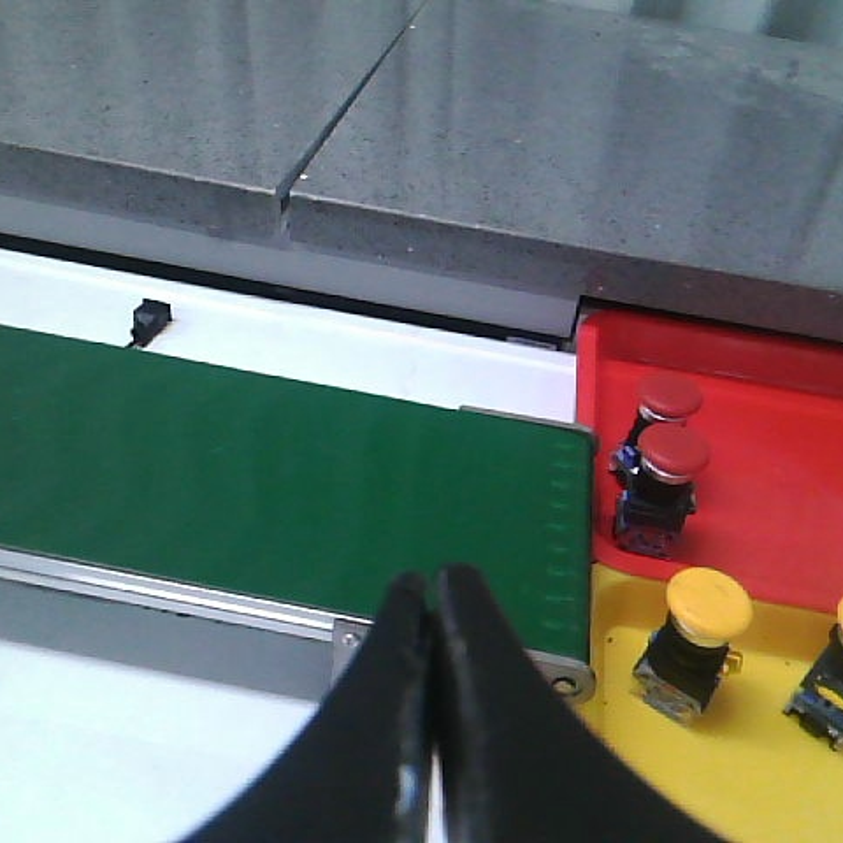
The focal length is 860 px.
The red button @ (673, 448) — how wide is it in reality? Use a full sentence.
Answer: Width-wise, the red button @ (673, 448) comes in at 36 millimeters.
